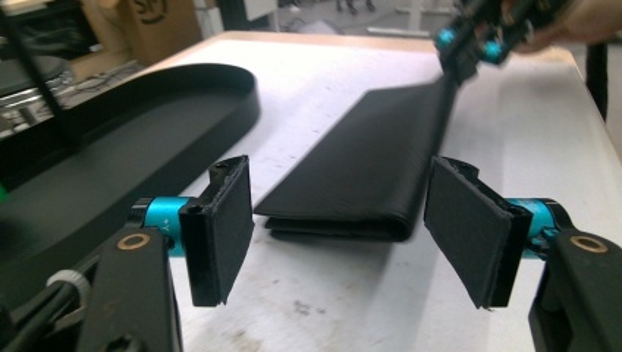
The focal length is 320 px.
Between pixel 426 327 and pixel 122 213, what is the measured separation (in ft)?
0.584

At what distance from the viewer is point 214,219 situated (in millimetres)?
73

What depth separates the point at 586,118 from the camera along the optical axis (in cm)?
26.8

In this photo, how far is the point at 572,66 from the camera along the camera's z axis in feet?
1.137

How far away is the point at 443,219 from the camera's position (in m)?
0.094

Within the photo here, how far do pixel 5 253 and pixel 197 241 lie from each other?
0.210m

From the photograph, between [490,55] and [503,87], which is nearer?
[490,55]

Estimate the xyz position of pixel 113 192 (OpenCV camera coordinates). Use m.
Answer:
(-0.149, 0.013, 0.238)

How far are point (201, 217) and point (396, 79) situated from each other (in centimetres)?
33.1

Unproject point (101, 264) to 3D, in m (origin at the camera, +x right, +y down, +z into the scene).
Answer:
(-0.040, 0.017, 0.060)

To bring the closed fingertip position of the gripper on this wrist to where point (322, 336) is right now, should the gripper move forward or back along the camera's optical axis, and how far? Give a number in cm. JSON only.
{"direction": "forward", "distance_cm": 3.3}

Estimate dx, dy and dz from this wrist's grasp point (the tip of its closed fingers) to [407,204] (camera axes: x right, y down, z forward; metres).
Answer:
(0.032, 0.005, 0.025)

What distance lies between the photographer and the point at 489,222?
0.074 metres

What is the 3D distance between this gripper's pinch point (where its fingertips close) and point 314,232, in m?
0.069

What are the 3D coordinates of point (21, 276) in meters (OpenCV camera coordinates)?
(-0.145, 0.050, 0.159)

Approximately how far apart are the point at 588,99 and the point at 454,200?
30.7 centimetres

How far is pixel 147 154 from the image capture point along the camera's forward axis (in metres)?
0.276

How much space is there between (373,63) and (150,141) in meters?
0.272

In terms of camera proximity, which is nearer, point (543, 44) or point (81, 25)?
point (543, 44)

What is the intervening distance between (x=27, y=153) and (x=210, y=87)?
17.8cm

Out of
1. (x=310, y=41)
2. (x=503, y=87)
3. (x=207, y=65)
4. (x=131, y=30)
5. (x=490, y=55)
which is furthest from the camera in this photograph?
(x=131, y=30)

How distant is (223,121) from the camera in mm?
255

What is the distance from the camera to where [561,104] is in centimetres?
28.8

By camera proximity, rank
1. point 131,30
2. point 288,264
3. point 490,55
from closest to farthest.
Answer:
point 288,264, point 490,55, point 131,30

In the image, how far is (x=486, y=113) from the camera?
28.6cm

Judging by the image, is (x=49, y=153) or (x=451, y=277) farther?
(x=49, y=153)

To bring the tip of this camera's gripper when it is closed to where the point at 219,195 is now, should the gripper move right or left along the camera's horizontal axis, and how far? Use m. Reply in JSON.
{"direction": "left", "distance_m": 0.033}
